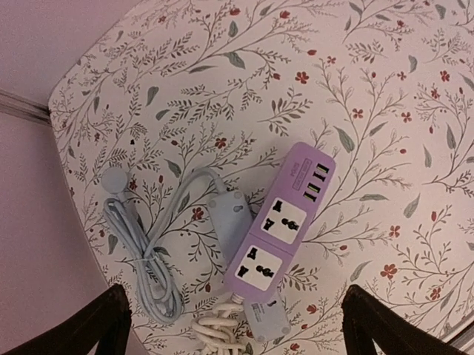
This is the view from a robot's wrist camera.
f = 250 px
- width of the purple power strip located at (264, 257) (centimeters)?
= 4.8
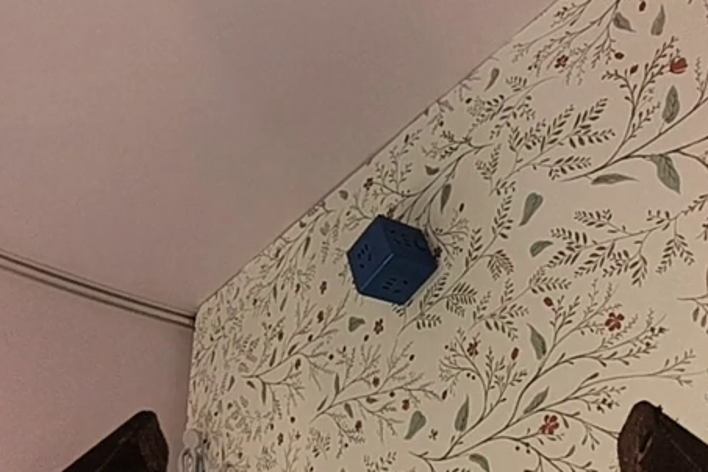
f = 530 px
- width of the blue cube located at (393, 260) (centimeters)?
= 7.7
